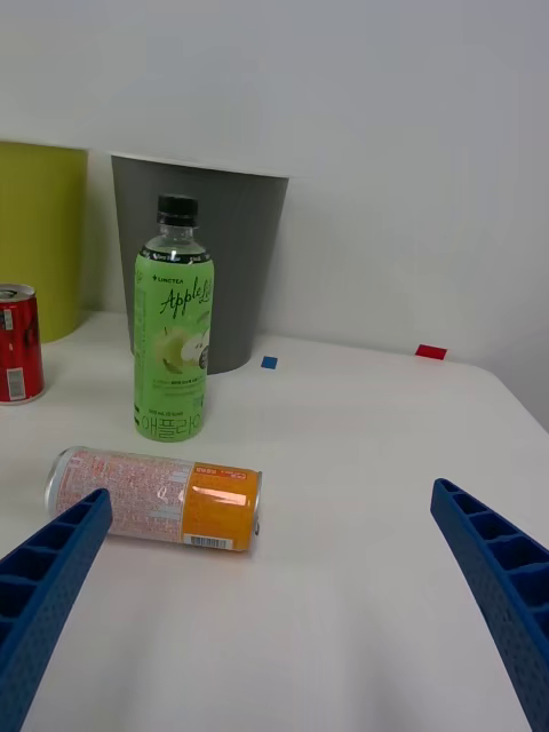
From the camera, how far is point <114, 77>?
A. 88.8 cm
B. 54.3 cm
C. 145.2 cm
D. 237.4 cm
B.
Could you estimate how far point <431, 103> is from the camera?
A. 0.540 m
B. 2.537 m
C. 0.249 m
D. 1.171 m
A.
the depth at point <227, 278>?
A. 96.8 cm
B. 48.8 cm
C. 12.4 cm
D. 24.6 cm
B.
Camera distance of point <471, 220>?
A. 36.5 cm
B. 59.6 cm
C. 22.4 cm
B.
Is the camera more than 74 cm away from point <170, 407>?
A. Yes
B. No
B.
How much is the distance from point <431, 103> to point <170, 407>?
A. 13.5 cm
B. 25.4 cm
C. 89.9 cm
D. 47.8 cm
D.
